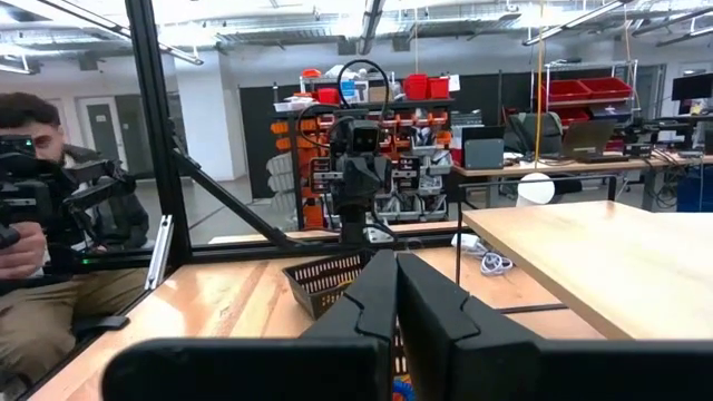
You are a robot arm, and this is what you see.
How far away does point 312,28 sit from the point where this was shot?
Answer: 3.9 metres.
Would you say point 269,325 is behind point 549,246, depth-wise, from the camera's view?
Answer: Yes.
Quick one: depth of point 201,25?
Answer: 3.9 metres.
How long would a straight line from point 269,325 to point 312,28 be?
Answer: 4.0 metres.
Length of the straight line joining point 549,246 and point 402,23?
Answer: 4.1 metres.
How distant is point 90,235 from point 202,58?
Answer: 4.0 metres.
